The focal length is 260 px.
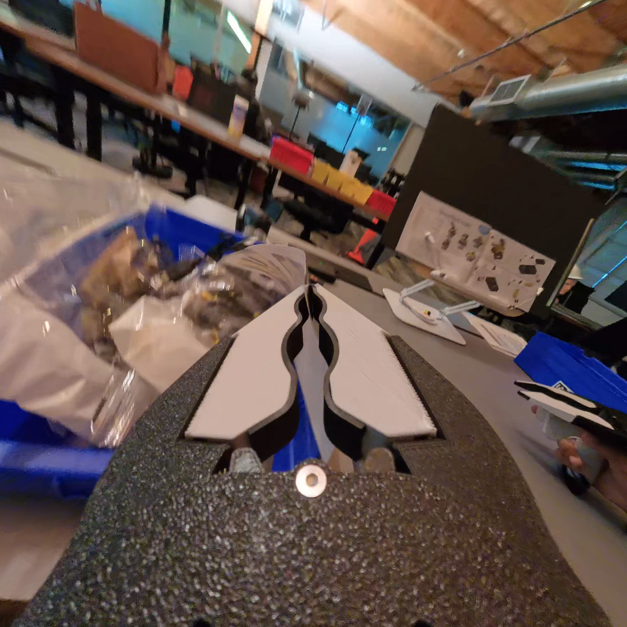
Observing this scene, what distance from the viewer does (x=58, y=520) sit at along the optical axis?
16.3 centimetres

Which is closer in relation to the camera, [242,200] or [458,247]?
[458,247]

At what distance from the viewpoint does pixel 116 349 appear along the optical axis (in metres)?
0.20

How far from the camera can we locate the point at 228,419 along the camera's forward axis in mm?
68

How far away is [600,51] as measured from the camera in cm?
323.4

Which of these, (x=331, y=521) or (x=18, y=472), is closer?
(x=331, y=521)

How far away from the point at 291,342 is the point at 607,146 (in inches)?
292.03

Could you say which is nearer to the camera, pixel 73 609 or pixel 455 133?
pixel 73 609

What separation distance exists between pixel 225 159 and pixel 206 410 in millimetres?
2129

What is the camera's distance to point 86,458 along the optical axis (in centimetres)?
15.0

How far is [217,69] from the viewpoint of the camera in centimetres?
418.6

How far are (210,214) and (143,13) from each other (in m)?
5.52

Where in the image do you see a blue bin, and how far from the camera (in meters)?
[190,224], 0.348 meters

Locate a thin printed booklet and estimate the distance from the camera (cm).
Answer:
[271, 264], 17.9 cm

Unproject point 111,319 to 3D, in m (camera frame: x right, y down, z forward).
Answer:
(-0.157, 0.004, 0.204)

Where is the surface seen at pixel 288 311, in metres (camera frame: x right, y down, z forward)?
(-0.010, -0.001, 0.109)

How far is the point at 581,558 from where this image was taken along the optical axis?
306 mm

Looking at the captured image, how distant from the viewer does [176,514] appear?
0.05 m

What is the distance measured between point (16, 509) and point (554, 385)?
91.6 cm
